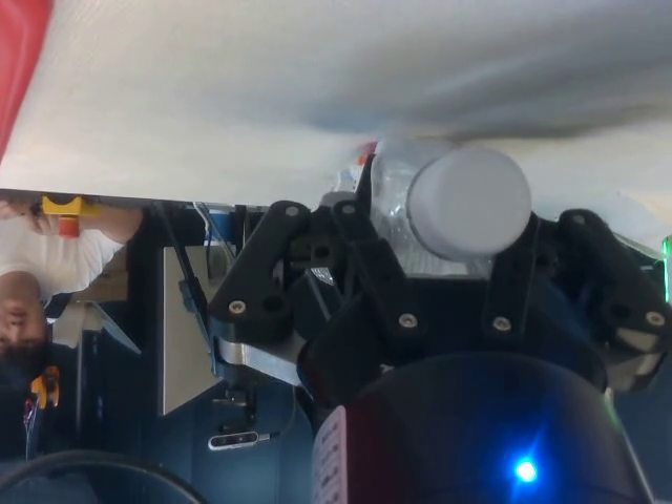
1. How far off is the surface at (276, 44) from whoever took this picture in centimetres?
Around 14.7 cm
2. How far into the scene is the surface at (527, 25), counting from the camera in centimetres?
Around 13.0 cm
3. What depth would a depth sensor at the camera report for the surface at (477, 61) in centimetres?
Around 15.5 cm
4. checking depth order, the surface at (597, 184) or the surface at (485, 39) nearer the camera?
The surface at (485, 39)
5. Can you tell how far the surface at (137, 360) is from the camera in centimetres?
Around 353.9 cm
